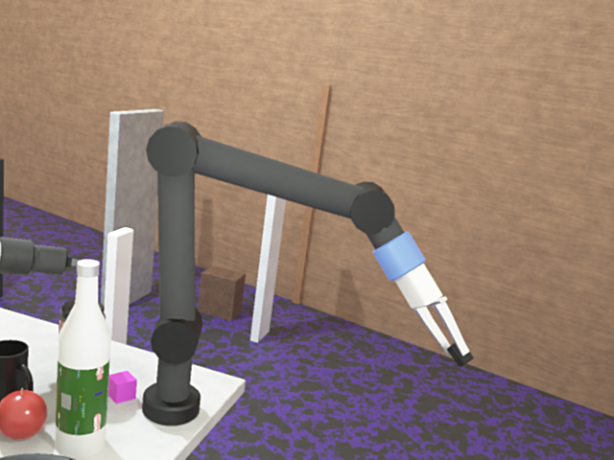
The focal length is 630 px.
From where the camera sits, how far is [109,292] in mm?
2433

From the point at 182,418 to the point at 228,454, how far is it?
124.7cm

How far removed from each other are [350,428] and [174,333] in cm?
163.4

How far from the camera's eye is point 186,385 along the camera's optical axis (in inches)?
42.22

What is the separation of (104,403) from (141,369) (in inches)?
10.90

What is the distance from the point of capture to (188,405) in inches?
41.84

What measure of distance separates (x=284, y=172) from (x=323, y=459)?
154.7 centimetres

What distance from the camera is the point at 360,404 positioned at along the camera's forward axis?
2.67 metres

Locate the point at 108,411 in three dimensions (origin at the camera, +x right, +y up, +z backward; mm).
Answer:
(-341, -313, -1072)

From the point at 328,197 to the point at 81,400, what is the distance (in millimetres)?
498

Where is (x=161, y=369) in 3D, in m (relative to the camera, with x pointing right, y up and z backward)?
(-0.246, -0.236, -1.054)

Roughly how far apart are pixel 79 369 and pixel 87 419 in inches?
3.35

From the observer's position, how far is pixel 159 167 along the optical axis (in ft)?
3.10

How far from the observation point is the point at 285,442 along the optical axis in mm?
2331

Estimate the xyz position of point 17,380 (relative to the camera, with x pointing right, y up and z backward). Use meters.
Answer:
(-0.477, -0.249, -1.019)

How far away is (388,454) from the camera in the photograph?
2350 mm

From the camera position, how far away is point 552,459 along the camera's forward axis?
2.48 meters

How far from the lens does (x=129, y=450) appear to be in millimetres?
978
